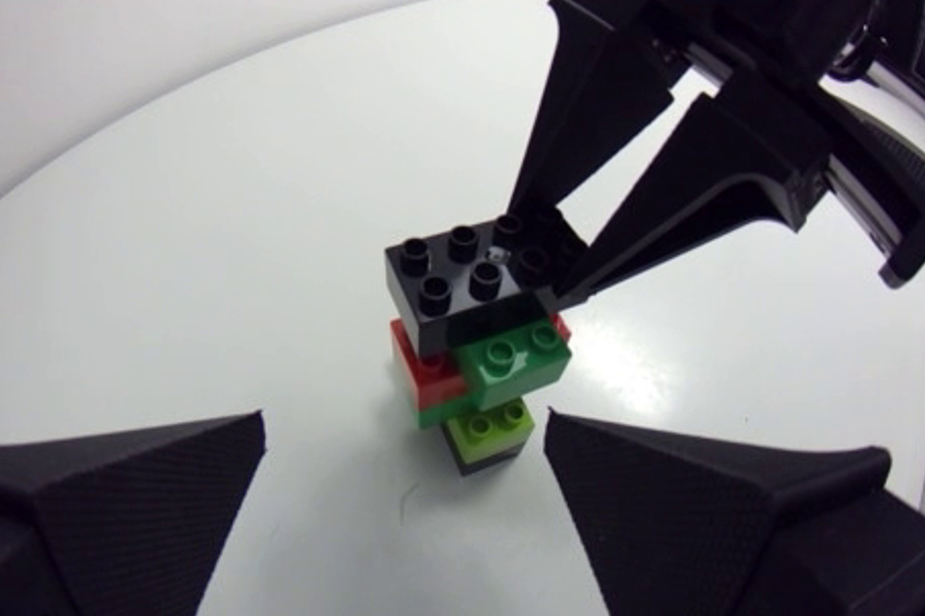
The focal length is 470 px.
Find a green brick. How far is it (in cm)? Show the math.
Position in the image: (511, 362)
Endpoints: (468, 380), (563, 342)
Span in the image = sqrt((563 - 468)^2 + (380 - 342)^2) = 102 px
True span ≈ 3.3 cm
Depth = focal length * true span / span in the image = 470 * 3.3 / 102 = 15.2 cm
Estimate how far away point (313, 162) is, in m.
0.37
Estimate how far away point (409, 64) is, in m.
0.49
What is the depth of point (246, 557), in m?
0.19
